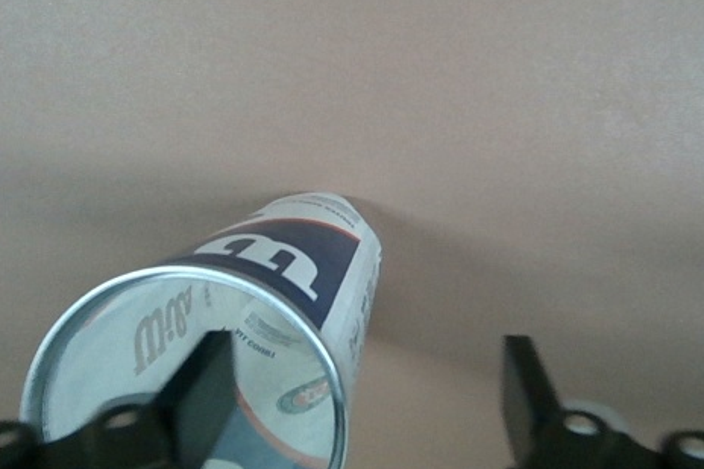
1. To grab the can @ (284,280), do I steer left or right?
The answer is left.
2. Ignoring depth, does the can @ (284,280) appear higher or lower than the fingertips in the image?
The can @ (284,280) is higher in the image.
